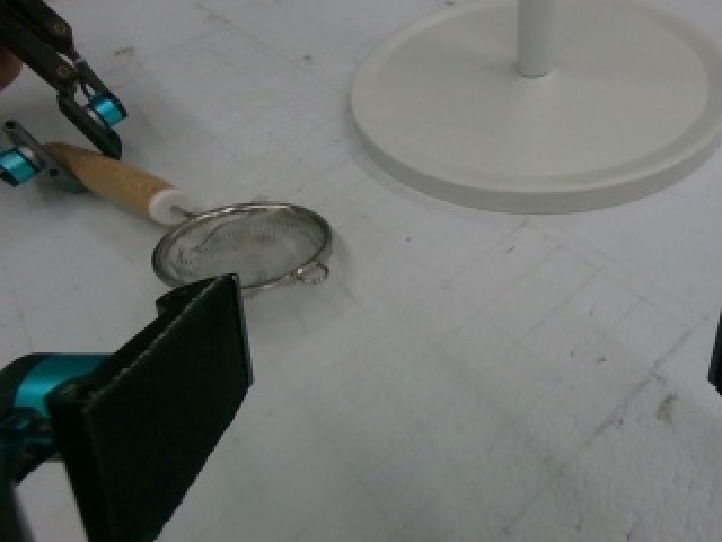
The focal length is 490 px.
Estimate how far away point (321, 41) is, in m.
0.352
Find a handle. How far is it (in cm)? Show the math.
Pixel: (122, 184)
Opposite edges: (108, 200), (125, 163)
Span in the image = √((125 - 108)² + (200 - 163)²) = 41 px
Real span ≈ 2.0 cm
Distance = focal length × real span / span in the image = 490 × 2.0 / 41 = 23.9 cm
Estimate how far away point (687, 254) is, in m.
0.195
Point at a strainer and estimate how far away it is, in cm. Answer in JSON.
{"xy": [262, 240], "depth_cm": 22.6}
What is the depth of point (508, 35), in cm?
30.7
